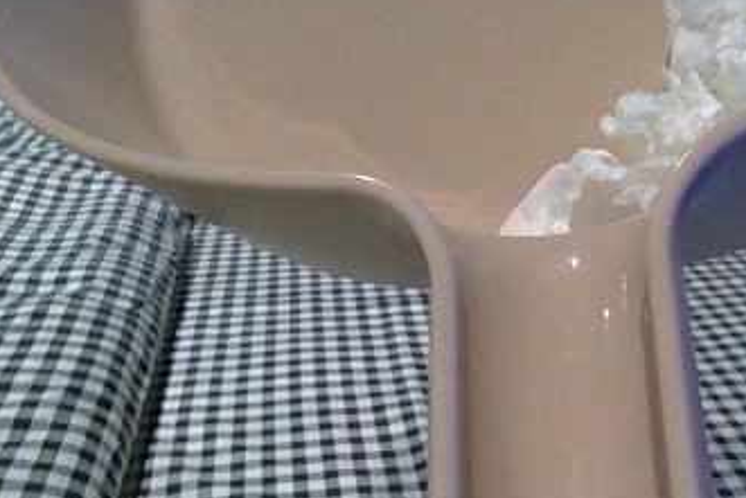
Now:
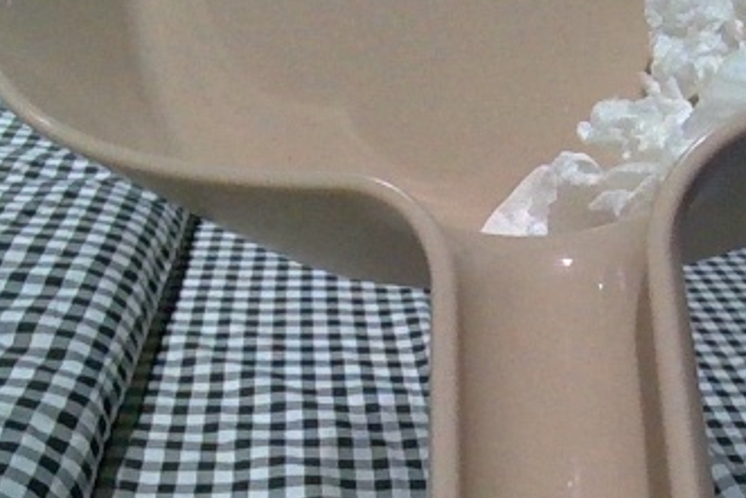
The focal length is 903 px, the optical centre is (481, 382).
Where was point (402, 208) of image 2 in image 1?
moved
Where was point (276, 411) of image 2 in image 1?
out of view
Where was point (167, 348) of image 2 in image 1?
[151, 472]
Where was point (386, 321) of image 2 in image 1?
[381, 416]
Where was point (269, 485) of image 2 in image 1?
out of view
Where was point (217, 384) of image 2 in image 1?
out of view
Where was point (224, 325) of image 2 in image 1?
[210, 438]
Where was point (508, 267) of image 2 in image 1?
moved
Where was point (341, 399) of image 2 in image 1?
out of view
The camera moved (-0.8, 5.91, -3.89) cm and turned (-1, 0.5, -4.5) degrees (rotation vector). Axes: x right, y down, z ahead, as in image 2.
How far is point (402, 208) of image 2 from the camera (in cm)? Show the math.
Same point in image 1: it moved, so can't triangulate
Estimated depth: about 9.9 cm
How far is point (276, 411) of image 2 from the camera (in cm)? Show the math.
Same point in image 1: out of view, so can't triangulate
Estimated depth: about 60.6 cm
